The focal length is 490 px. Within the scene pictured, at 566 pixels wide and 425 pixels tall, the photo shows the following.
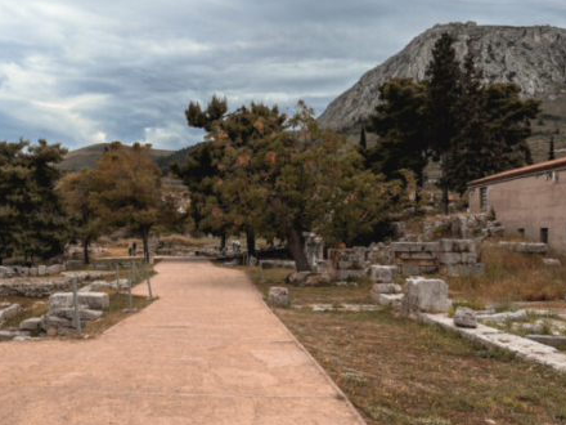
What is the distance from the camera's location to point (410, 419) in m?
5.04

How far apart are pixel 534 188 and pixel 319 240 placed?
1235 centimetres

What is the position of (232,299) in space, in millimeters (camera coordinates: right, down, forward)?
(-1645, 2753, 15306)

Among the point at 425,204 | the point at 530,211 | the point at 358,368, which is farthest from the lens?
the point at 425,204

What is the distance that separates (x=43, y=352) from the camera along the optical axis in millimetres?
7843

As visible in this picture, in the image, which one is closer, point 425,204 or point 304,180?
point 304,180

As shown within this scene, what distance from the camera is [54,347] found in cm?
831

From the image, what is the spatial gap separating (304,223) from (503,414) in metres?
16.7

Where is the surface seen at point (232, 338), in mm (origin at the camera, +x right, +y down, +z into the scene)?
(-985, 2381, 9157)

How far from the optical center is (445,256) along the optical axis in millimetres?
20137

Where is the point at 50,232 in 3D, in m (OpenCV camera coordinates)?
(-13.95, 1.20, 28.20)

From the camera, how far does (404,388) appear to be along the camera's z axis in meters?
6.18

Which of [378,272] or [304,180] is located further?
[304,180]

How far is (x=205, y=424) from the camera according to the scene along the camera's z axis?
4677 millimetres

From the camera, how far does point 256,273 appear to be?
25.5 m

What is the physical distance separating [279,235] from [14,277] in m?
13.3

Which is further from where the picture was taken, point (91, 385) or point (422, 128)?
point (422, 128)

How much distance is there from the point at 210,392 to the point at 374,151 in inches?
1668

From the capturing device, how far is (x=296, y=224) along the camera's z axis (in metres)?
22.0

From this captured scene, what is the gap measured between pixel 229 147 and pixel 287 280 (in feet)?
22.4

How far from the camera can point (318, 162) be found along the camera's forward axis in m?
21.6

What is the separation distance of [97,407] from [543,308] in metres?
13.4

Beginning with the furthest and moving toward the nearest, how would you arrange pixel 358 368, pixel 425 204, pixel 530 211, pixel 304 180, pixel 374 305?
1. pixel 425 204
2. pixel 530 211
3. pixel 304 180
4. pixel 374 305
5. pixel 358 368
